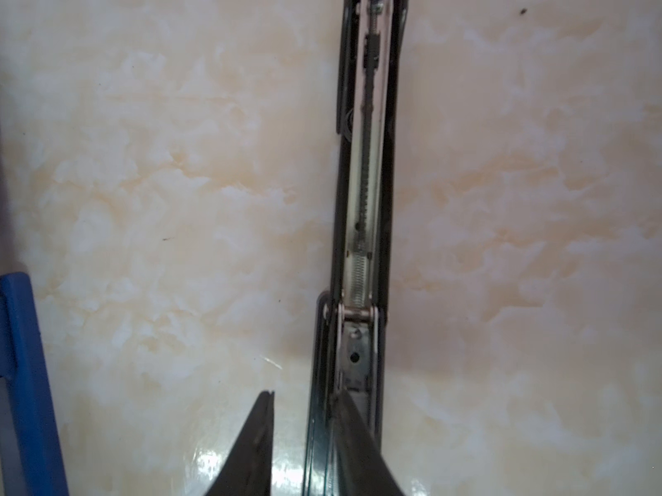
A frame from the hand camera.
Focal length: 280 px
> Say how far the surface at (619,271) is from the surface at (307,413). In meters, please.
Roughly 0.158 m
> Quick one: depth of the black stapler located at (365,171)? In meters, please.
Roughly 0.117 m
> Checking: how far is the surface at (307,413) from my camera right now? In meters, please.
Roughly 0.135 m
